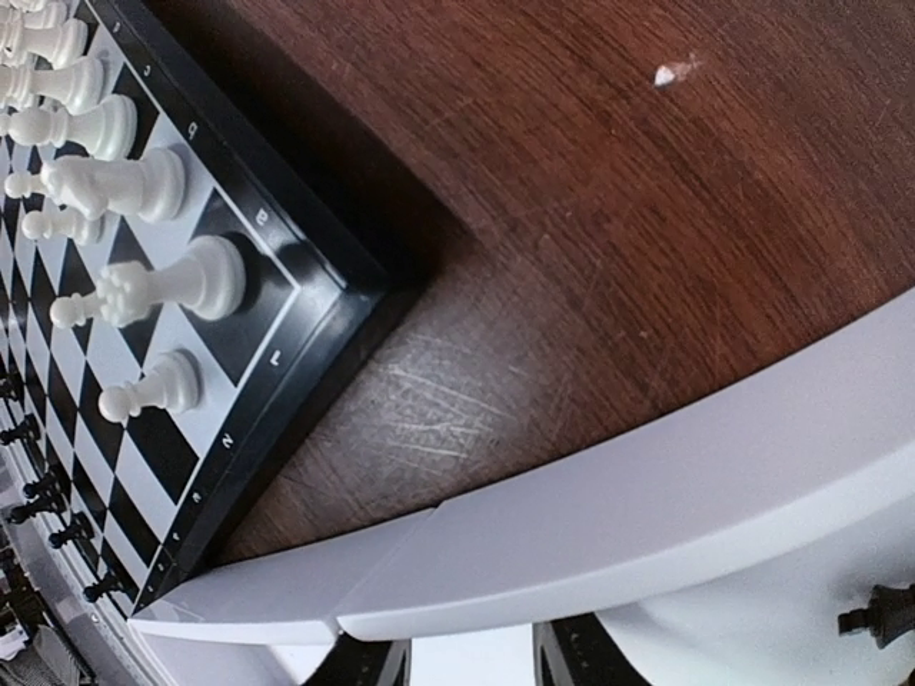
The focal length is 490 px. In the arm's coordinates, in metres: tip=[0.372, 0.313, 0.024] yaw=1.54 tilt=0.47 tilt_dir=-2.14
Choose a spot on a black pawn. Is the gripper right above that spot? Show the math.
Black pawn: pixel (77, 529)
Where the gripper would land: (490, 572)
Offset right in the image ~ -0.208 m
Offset up in the image ~ -0.048 m (as if seen from straight overhead; perspective puts the point's pixel above the landing spot)
Image right, in the arm's axes = (cos(yaw), sin(yaw)) = (cos(1.54), sin(1.54)) = (0.031, 1.000)
Image up, in the arm's axes = (-sin(yaw), cos(yaw)) = (-1.000, 0.031)
Move = offset right * image right + offset up * image up = -0.208 * (0.031, 1.000) + (-0.048) * (-1.000, 0.031) = (0.042, -0.209) m
Goal = tip + move = (0.372, 0.313) + (0.042, -0.209) = (0.414, 0.104) m
Length of the move = sqrt(0.042**2 + (-0.209)**2) = 0.213 m
Lined up (within 0.02 m)? 0.213 >= 0.02, so no
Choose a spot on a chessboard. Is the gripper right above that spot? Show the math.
Chessboard: pixel (160, 482)
Where the gripper would land: (490, 572)
Offset right in the image ~ -0.103 m
Offset up in the image ~ 0.006 m
Image right, in the arm's axes = (cos(yaw), sin(yaw)) = (cos(1.54), sin(1.54)) = (0.031, 1.000)
Image up, in the arm's axes = (-sin(yaw), cos(yaw)) = (-1.000, 0.031)
Move = offset right * image right + offset up * image up = -0.103 * (0.031, 1.000) + 0.006 * (-1.000, 0.031) = (-0.009, -0.103) m
Goal = tip + move = (0.372, 0.313) + (-0.009, -0.103) = (0.363, 0.210) m
Length of the move = sqrt((-0.009)**2 + (-0.103)**2) = 0.103 m
Lined up (within 0.02 m)? 0.103 >= 0.02, so no
